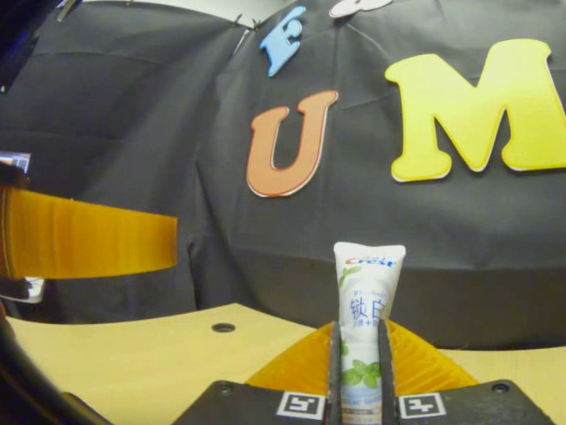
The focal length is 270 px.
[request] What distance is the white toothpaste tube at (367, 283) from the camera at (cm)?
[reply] About 14.9 cm.
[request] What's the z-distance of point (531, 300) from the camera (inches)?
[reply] Close to 9.0 in.
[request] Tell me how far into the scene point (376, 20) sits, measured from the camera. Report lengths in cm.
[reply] 51.3 cm or so.
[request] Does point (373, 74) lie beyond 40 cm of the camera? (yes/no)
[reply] yes
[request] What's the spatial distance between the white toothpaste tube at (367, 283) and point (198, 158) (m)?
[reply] Close to 0.949 m.
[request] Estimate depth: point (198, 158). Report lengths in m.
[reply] Maybe 0.973 m.
